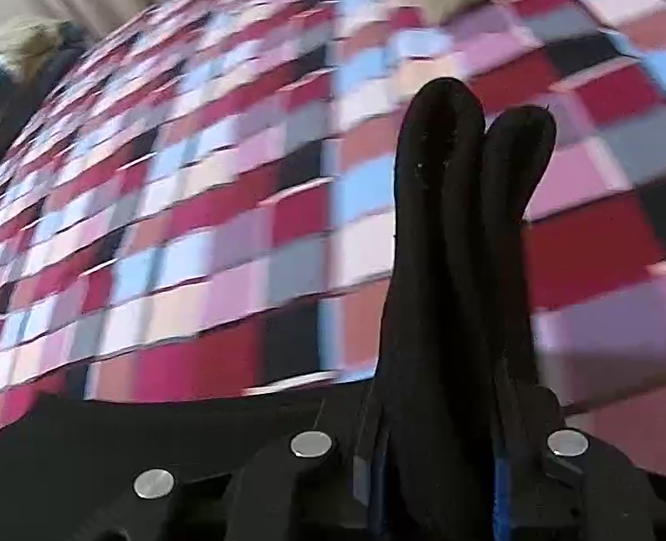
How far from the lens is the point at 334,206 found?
0.42 meters

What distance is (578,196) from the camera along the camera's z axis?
0.29m

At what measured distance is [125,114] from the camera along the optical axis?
802 mm

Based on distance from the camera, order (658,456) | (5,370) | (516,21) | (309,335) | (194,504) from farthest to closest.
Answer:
(5,370) > (516,21) > (309,335) > (658,456) > (194,504)

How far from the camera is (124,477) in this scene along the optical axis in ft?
1.18

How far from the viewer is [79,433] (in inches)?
16.07

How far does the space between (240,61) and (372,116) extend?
327 millimetres

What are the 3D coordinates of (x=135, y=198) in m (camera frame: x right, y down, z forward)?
(-0.251, -0.083, 0.613)

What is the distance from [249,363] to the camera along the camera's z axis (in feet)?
1.22

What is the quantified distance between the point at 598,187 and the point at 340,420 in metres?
0.26

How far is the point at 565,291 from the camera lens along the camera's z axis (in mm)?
265

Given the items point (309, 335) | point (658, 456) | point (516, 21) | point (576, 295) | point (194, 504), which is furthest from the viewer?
point (516, 21)

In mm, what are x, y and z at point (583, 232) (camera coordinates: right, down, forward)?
(146, -21, 277)

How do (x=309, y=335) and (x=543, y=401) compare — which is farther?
(x=309, y=335)

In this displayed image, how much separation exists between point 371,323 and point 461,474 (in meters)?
0.24

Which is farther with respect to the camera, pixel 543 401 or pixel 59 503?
pixel 59 503

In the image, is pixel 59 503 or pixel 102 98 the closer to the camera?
pixel 59 503

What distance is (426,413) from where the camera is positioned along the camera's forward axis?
0.321 feet

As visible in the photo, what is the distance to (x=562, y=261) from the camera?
276 millimetres

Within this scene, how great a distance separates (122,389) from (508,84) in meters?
0.42

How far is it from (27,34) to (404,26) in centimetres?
130.6

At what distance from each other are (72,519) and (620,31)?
62.3cm

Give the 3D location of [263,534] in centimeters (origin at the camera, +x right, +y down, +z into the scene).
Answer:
(-1.1, 3.6, 6.4)
